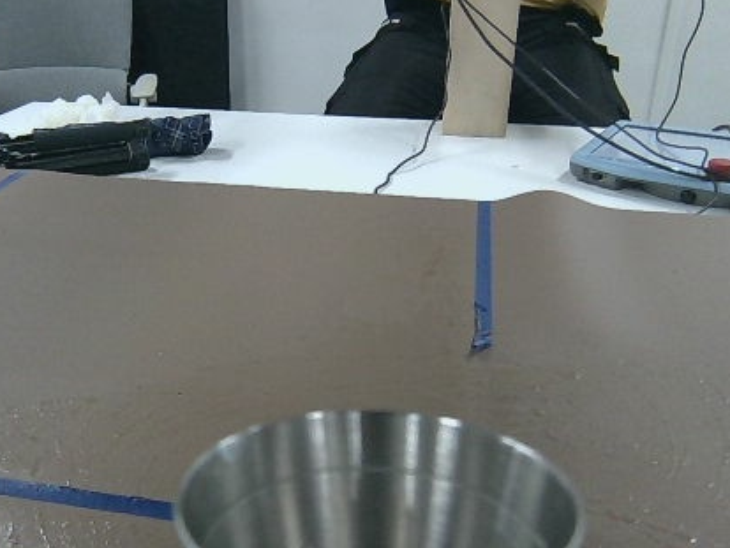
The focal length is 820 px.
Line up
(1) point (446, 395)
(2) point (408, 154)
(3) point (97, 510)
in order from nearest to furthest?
(3) point (97, 510) < (1) point (446, 395) < (2) point (408, 154)

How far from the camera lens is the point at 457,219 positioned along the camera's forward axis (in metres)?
0.629

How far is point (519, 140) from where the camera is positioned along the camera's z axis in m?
1.240

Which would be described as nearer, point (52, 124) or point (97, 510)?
point (97, 510)

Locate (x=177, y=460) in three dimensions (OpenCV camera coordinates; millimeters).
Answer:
(-80, 80, 344)

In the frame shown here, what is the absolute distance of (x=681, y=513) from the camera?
33.0cm

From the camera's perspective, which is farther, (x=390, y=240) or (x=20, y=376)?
(x=390, y=240)

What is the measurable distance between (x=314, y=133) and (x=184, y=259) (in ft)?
2.435

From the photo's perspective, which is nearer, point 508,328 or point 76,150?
point 508,328

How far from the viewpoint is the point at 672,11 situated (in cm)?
237.5

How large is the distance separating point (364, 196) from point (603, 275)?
212 millimetres

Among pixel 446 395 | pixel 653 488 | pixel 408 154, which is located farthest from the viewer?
pixel 408 154

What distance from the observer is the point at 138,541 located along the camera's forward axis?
299 millimetres

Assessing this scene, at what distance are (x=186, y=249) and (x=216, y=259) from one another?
0.029 metres

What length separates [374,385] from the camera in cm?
40.8

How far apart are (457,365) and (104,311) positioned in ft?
0.675

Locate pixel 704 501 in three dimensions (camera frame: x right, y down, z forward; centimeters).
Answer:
(13.5, 9.1, 33.8)

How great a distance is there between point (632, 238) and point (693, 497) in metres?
0.289

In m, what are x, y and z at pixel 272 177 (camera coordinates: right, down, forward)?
(-0.120, -0.125, 1.055)

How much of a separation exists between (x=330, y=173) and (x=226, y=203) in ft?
1.416

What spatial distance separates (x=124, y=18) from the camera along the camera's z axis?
2.283 metres

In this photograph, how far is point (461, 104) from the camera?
4.053ft

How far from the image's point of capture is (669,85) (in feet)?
8.051
